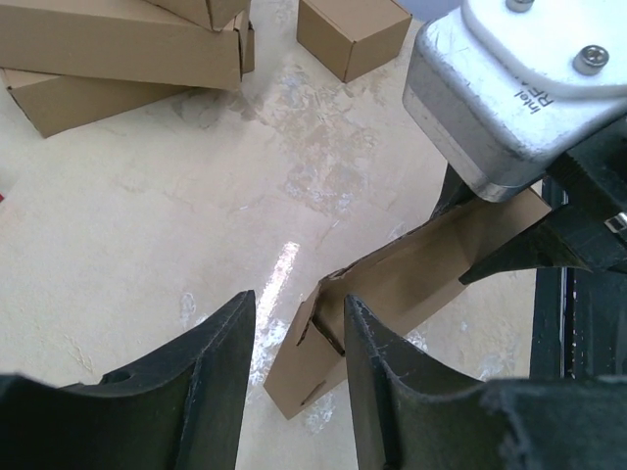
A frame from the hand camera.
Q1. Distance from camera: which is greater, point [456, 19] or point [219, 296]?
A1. Out of point [456, 19] and point [219, 296], the one further from the camera is point [219, 296].

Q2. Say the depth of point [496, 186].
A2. By my estimate, point [496, 186] is 8.8cm from the camera.

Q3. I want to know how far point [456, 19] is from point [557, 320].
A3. As the crow flies, point [456, 19] to point [557, 320] is 40.5cm.

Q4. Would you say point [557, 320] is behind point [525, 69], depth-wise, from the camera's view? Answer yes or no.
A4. Yes.

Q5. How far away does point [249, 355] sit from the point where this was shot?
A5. The camera is separated from point [249, 355] by 12.8cm.

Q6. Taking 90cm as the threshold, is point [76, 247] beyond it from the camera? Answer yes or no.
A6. No.

